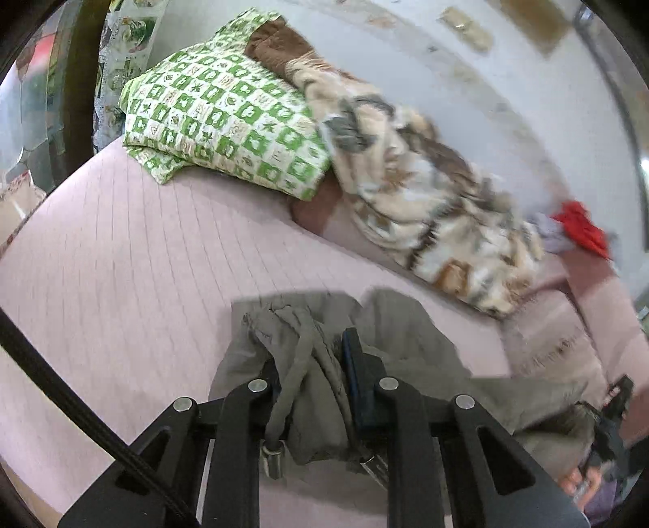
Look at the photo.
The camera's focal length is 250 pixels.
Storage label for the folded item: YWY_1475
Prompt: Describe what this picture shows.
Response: A black gripper handles a crumpled grey-olive cloth on a pink bed, with a green checked pillow and a patterned brown and cream blanket behind it.

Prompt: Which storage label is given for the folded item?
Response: YWY_1475

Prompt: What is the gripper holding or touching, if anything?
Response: Grey-olive cloth

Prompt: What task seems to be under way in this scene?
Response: Handling or folding a garment

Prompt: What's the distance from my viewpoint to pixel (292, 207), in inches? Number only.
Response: 23.5

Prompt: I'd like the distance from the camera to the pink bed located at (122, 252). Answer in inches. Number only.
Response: 12.7

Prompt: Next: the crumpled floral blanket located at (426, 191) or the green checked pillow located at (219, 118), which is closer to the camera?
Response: green checked pillow

